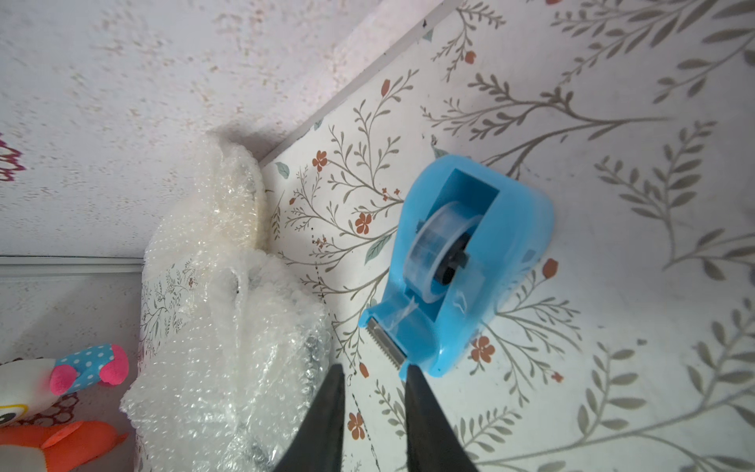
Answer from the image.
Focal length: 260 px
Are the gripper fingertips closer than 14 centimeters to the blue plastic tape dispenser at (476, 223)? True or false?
true

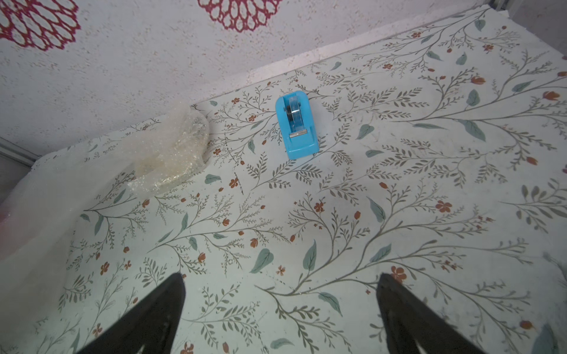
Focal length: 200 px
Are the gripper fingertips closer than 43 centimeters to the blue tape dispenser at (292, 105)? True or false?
true

